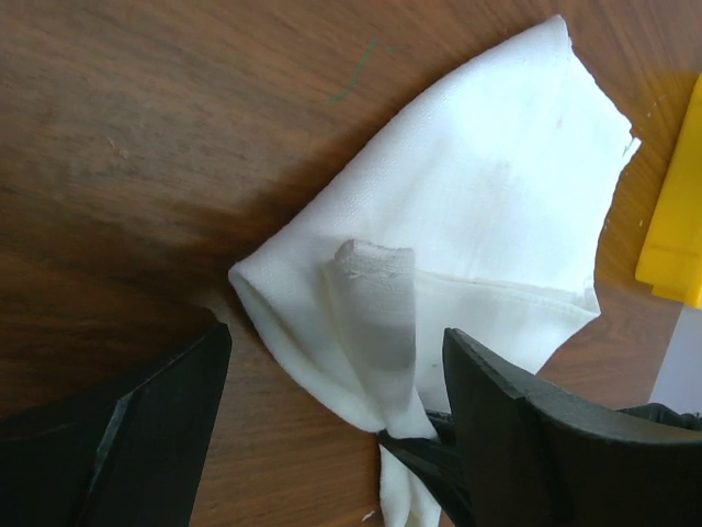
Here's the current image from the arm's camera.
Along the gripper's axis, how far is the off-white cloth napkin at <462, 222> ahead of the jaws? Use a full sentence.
The approach-axis offset between the TCP and the off-white cloth napkin at <462, 222> is 80 mm.
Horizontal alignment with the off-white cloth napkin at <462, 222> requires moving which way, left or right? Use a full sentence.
To line up with the off-white cloth napkin at <462, 222>, the gripper must shift right.
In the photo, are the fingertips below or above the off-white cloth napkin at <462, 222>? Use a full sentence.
In the photo, the fingertips are below the off-white cloth napkin at <462, 222>.
